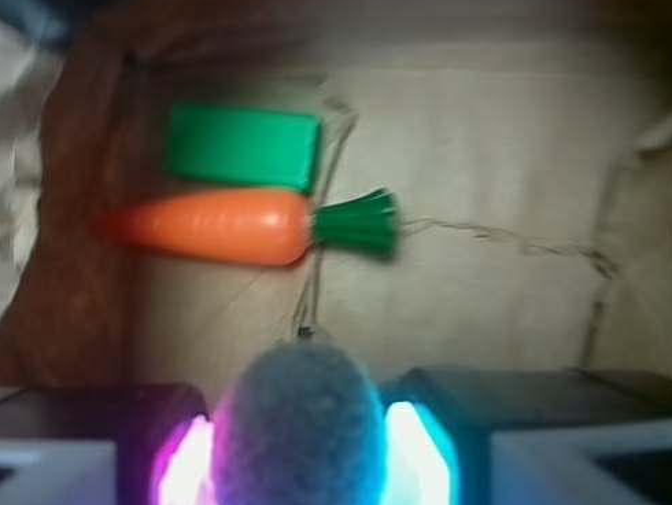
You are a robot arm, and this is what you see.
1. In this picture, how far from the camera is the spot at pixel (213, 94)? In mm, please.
The camera sees the spot at pixel (213, 94) at a depth of 188 millimetres.
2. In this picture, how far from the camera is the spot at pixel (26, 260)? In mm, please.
The camera sees the spot at pixel (26, 260) at a depth of 98 millimetres.
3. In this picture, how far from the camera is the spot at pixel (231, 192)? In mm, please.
The camera sees the spot at pixel (231, 192) at a depth of 169 millimetres.
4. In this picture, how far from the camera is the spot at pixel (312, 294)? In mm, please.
The camera sees the spot at pixel (312, 294) at a depth of 182 millimetres.
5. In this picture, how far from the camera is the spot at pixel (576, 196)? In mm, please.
The camera sees the spot at pixel (576, 196) at a depth of 175 millimetres.
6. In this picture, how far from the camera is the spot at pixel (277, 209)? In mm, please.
The camera sees the spot at pixel (277, 209) at a depth of 163 millimetres.
